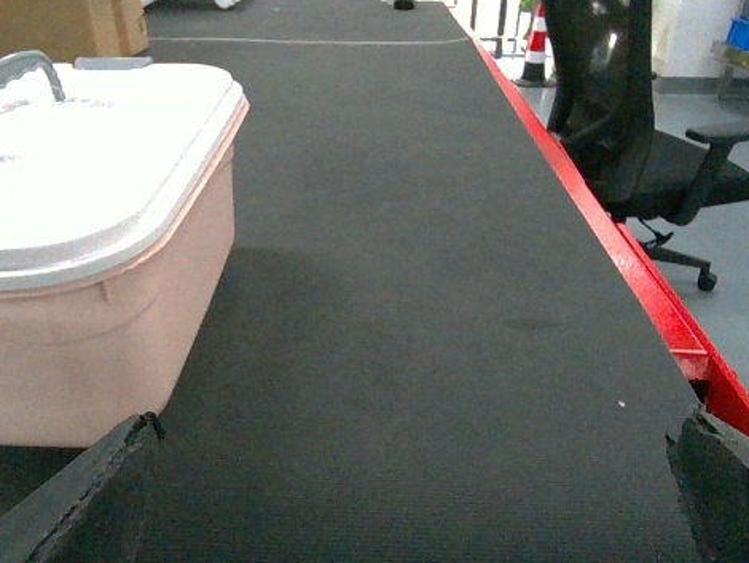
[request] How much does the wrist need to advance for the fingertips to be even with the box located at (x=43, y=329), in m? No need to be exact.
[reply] About 0.18 metres.
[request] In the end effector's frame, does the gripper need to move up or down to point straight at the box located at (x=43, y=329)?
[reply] Down.
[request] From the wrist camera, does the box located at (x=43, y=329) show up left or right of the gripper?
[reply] Left.
